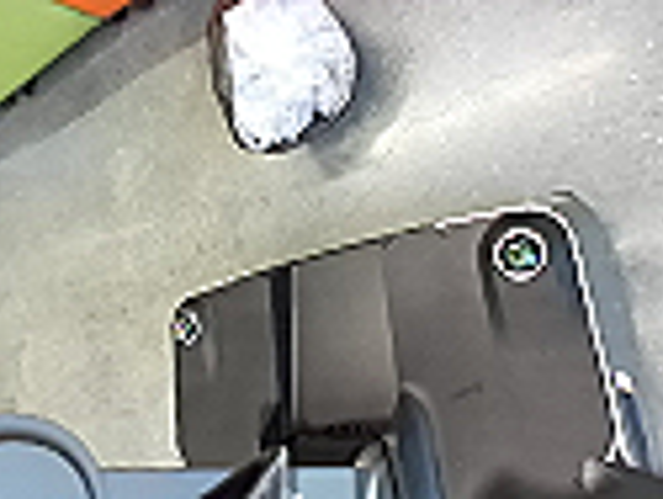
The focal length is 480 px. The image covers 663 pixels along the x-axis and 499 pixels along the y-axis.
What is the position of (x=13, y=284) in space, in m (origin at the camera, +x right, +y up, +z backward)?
(-1.064, -0.116, -1.701)

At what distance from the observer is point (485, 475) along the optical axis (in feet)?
1.614

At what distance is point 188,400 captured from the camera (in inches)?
31.16

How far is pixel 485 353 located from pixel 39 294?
60.89 inches

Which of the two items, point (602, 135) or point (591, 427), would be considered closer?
point (591, 427)

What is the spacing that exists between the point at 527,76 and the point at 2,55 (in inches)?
50.70

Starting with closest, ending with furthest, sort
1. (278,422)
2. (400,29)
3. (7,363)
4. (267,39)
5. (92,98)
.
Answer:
1. (278,422)
2. (267,39)
3. (400,29)
4. (92,98)
5. (7,363)

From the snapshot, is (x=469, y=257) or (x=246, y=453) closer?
(x=469, y=257)

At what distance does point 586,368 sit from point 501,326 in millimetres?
91

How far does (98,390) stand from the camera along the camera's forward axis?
143.5 centimetres

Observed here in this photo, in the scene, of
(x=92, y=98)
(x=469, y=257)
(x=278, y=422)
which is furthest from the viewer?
(x=92, y=98)

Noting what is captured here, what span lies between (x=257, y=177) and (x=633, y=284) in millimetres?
763

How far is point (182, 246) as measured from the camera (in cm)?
122.4

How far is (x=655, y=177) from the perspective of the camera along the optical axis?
660 millimetres

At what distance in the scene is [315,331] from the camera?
2.301ft

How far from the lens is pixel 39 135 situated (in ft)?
5.260

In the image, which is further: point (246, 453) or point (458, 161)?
point (458, 161)

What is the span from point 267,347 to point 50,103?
4.291 ft

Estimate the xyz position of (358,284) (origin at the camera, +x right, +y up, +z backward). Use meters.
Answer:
(0.038, -0.049, -0.675)

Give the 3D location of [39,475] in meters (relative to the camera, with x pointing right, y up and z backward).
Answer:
(-0.182, -0.142, -0.316)

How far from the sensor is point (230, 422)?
0.725m

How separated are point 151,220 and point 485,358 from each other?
1027mm

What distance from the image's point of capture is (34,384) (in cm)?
163.1
